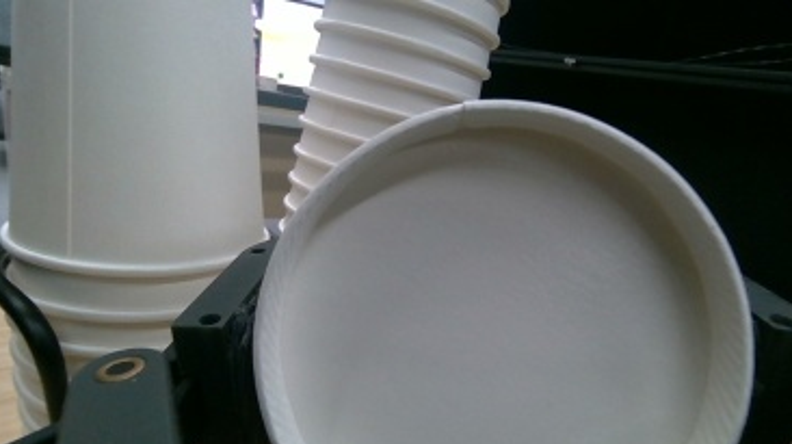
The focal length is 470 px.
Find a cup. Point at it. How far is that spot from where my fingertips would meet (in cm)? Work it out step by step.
Where the fingertips would meet: at (459, 291), depth ≈ 11.4 cm
Cup: at (503, 325), depth ≈ 7.7 cm
Forward = object depth - fingertip depth = 7.7 - 11.4 = -3.7 cm
Right of the fingertips ≈ 0.4 cm
Down from the fingertips ≈ 0.3 cm
Total distance = sqrt(forward^2 + right^2 + down^2) = sqrt((-3.7)^2 + 0.4^2 + 0.3^2) = 3.7 cm
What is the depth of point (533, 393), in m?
0.08
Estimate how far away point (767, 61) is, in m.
0.90
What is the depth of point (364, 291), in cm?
7.7
